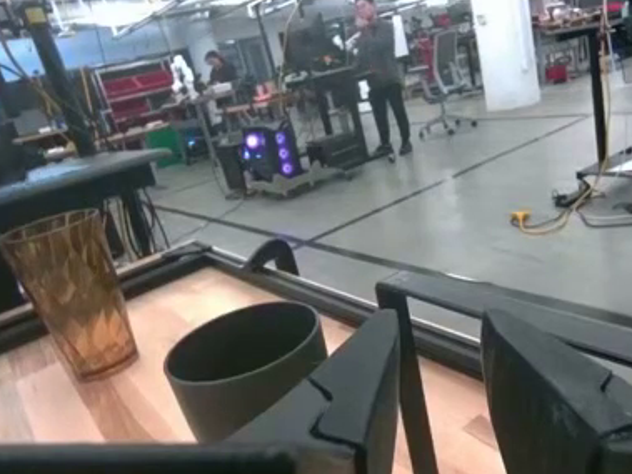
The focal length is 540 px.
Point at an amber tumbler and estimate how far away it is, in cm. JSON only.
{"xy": [54, 249], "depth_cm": 49.1}
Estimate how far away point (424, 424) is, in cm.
18.8
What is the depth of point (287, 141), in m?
4.86
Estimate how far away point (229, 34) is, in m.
5.09
